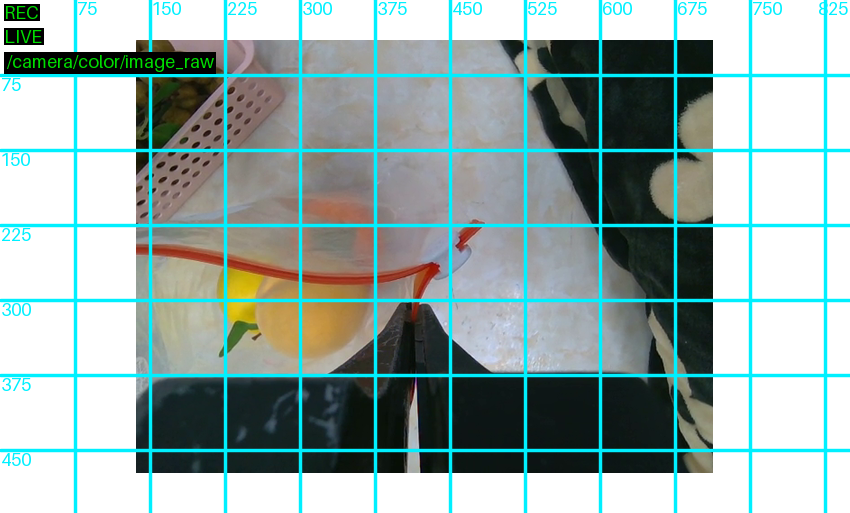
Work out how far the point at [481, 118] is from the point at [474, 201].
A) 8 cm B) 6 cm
A
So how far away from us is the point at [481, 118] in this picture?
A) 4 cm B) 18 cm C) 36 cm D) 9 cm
C
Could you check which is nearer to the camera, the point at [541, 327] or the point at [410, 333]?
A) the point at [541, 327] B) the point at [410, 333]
B
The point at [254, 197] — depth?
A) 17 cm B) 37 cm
B
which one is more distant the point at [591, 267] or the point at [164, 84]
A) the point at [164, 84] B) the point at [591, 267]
B
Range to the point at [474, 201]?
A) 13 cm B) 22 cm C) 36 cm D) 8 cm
C
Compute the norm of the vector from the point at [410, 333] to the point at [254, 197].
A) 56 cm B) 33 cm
B
